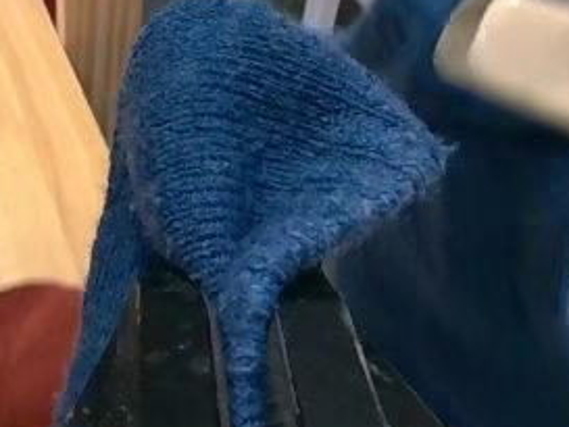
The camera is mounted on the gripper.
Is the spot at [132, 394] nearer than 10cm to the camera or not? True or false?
true

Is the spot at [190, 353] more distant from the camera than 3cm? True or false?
true

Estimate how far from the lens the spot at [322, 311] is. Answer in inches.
approx. 3.1in

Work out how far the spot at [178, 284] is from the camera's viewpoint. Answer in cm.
approx. 8.3cm

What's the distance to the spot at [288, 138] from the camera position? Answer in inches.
approx. 3.8in

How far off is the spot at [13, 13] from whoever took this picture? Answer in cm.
approx. 47.0cm

